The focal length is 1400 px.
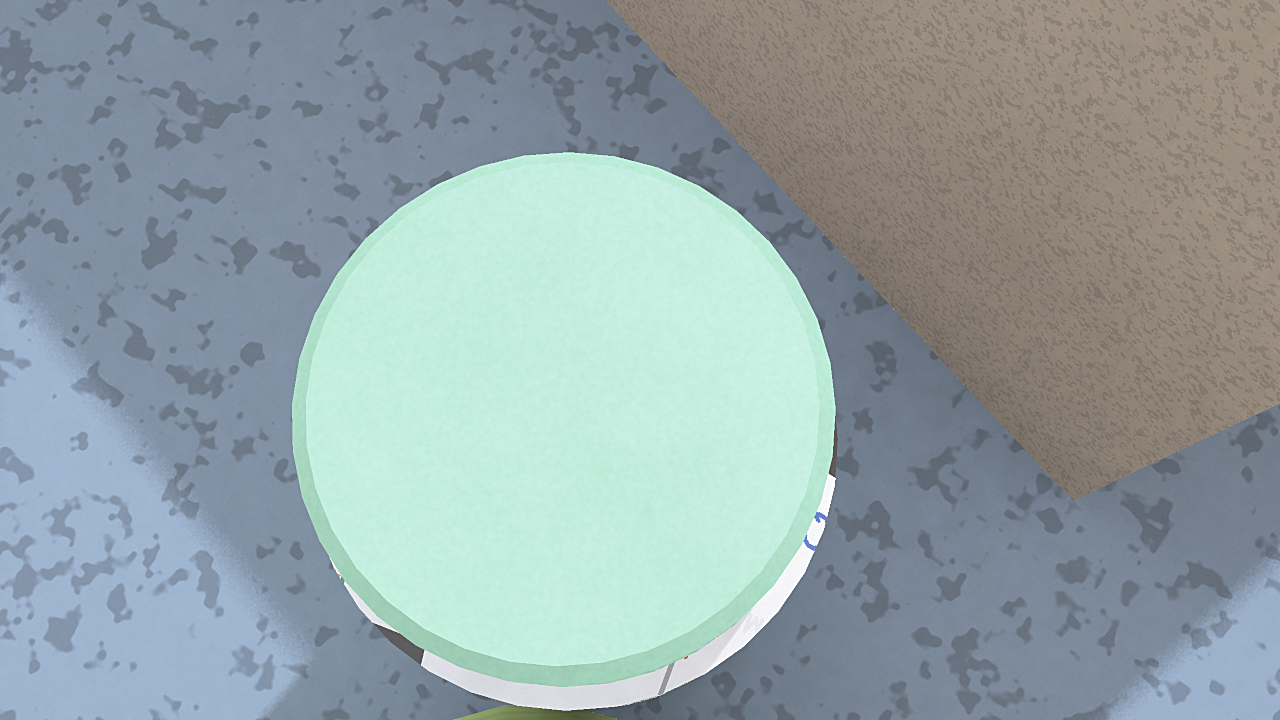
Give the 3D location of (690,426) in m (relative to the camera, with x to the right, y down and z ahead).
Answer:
(0.005, 0.007, 0.153)

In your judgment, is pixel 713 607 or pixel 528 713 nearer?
pixel 713 607

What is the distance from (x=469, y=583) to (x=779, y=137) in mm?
171

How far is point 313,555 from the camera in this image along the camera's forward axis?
299mm

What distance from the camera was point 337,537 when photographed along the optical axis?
0.492 ft

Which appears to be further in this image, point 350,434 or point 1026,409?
point 1026,409

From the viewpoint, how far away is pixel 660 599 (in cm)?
14.8

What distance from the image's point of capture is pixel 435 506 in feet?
0.494

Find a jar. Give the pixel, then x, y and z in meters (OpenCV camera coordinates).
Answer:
[566,430], at (-0.008, 0.008, 0.152)

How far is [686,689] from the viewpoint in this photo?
292mm

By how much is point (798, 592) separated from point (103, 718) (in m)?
0.147

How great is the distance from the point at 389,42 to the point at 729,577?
0.214 meters

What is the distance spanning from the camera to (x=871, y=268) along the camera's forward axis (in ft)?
1.000

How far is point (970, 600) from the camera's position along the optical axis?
0.296 metres

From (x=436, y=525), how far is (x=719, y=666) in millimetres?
155

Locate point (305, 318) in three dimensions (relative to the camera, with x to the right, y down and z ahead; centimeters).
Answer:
(-7.4, -0.9, 31.1)

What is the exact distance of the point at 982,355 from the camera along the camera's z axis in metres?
0.286

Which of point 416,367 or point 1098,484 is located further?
point 1098,484
